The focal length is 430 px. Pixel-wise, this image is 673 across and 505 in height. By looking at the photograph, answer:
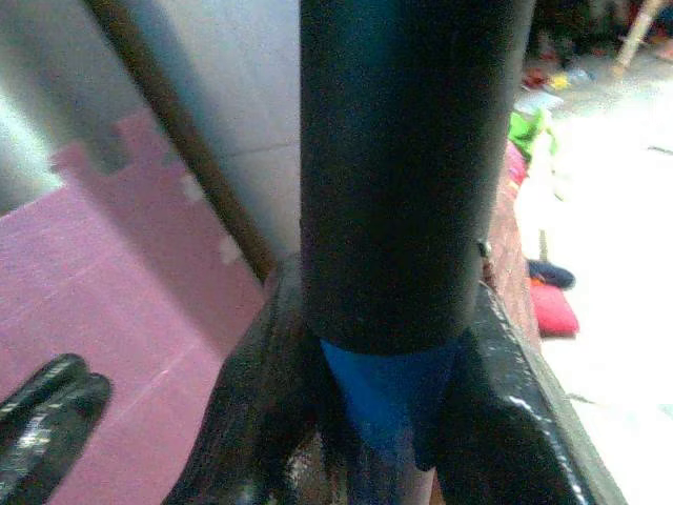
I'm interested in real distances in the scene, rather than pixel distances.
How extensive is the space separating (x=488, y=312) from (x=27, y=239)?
49.8 centimetres

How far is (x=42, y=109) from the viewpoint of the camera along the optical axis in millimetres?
452

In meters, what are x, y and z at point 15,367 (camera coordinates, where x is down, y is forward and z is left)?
(0.120, 0.419, 0.316)

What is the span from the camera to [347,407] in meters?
0.06

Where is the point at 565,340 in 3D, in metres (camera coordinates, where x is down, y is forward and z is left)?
(0.222, 1.001, -0.535)

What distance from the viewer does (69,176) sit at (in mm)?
467

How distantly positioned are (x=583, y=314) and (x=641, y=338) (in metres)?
0.13

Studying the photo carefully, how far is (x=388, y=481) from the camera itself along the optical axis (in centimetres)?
6.9

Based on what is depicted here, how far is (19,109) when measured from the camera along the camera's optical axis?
0.44 meters

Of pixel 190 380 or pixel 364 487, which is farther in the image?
pixel 190 380

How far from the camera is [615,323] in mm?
996

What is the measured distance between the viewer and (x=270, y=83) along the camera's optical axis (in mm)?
536

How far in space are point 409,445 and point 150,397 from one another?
0.54m

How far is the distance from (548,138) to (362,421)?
1026 mm

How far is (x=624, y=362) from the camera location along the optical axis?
91.3cm

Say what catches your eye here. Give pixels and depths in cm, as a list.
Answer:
- blue shaft (384,395): 6.0 cm

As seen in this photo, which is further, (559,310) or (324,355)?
(559,310)

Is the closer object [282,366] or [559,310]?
[282,366]
